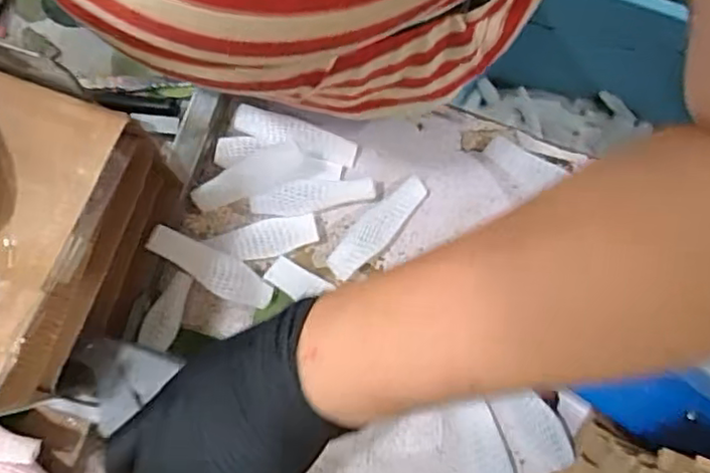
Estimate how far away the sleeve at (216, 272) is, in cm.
44.4
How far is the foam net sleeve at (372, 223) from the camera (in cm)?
47.0
